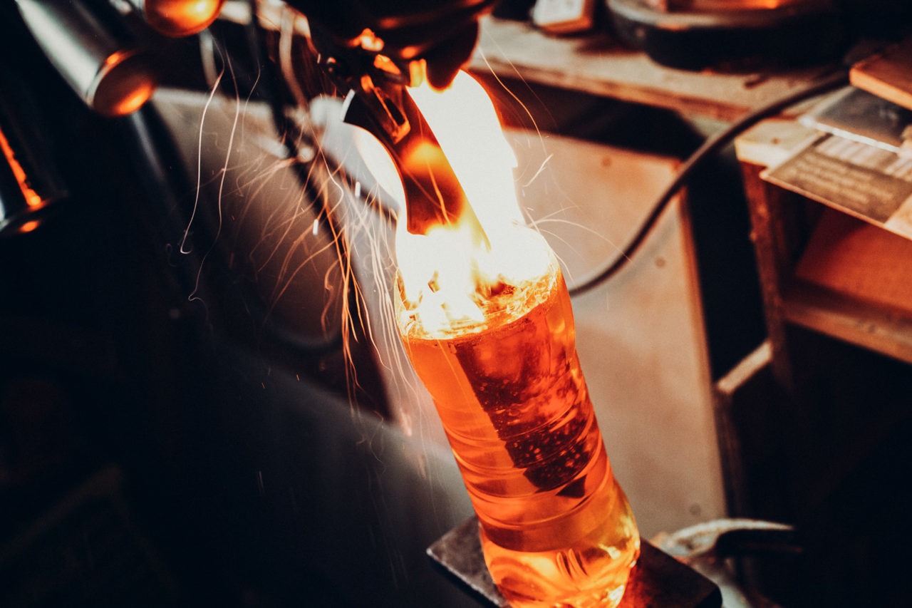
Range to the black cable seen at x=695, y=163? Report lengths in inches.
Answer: 42.2
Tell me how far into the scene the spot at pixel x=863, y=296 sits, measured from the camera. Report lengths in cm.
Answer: 101.4
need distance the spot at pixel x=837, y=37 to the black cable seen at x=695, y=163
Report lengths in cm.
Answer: 16.5
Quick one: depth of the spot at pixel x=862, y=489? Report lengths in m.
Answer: 1.279
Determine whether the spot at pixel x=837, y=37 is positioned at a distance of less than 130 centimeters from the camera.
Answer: yes
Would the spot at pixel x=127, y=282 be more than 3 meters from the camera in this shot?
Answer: no
